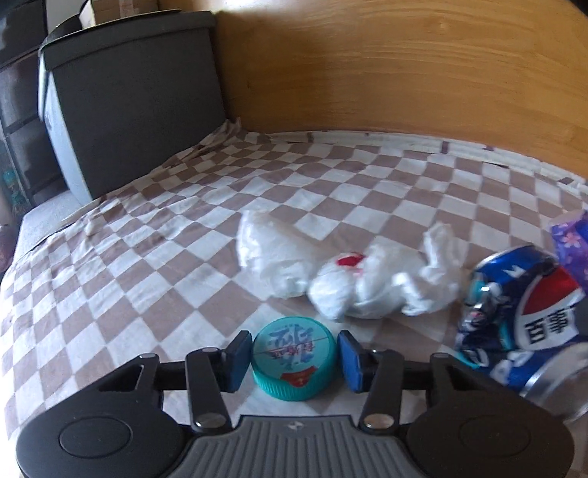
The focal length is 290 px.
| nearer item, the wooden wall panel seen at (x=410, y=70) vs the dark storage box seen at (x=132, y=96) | wooden wall panel |
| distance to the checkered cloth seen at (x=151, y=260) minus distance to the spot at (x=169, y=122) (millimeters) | -239 |
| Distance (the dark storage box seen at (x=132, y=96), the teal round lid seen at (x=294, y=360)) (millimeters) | 545 |
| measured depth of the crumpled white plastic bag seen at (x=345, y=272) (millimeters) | 154 |
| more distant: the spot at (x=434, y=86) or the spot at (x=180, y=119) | spot at (x=180, y=119) |
